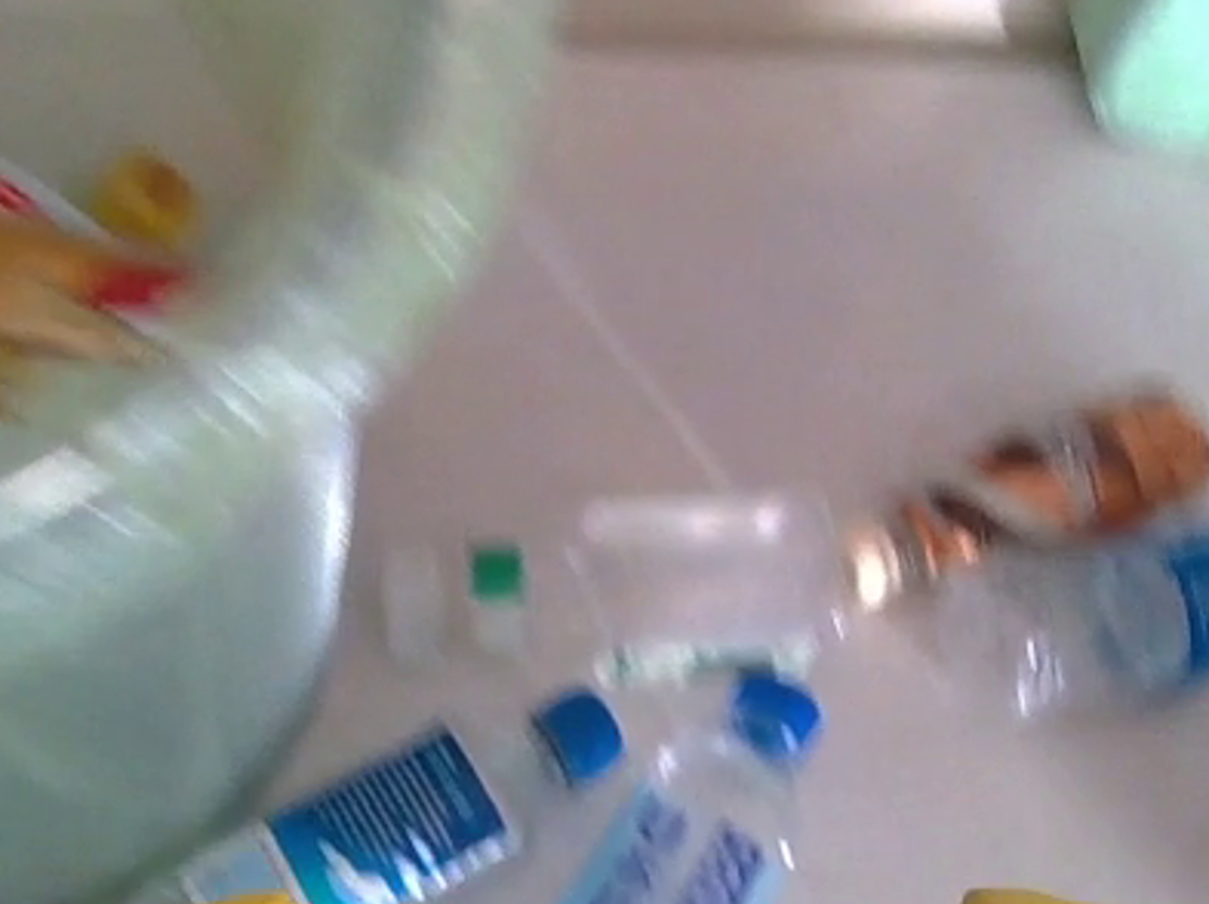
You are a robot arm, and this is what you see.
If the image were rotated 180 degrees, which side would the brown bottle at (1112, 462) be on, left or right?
Left.
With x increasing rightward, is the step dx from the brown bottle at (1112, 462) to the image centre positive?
No.
